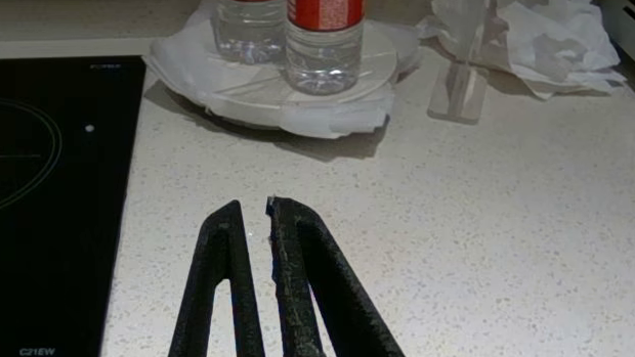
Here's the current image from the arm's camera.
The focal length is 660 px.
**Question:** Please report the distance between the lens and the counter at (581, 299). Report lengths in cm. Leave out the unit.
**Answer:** 45.3

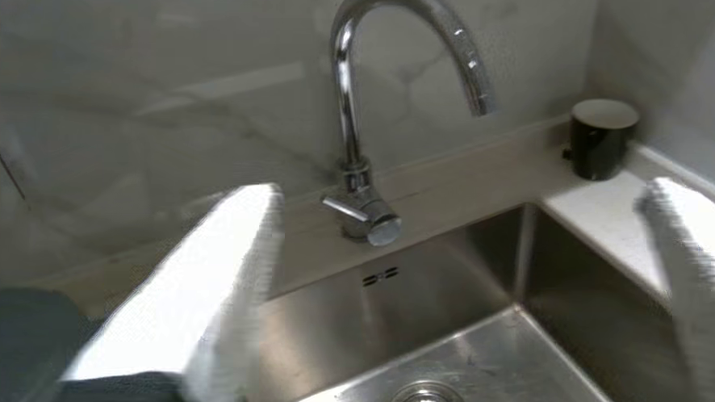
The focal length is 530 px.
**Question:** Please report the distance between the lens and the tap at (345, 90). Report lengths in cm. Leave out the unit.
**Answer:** 57.0

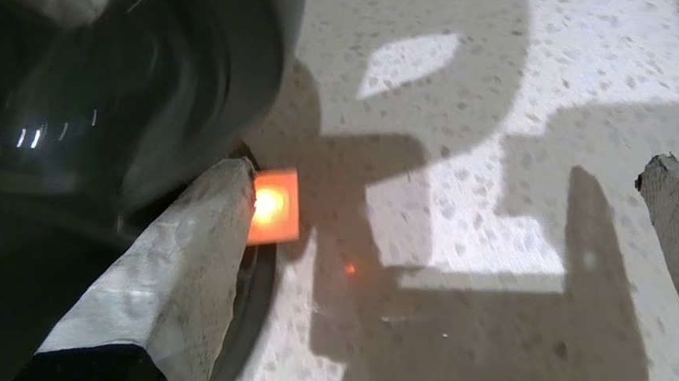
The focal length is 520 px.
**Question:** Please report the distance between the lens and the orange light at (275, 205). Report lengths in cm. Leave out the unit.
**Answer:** 13.4

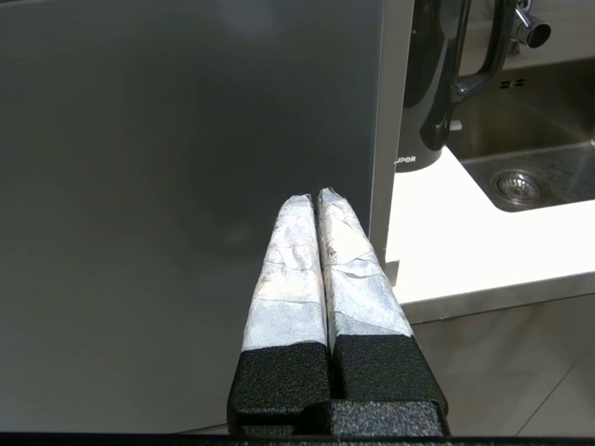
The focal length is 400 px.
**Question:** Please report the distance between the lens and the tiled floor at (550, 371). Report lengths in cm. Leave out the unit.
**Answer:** 62.9

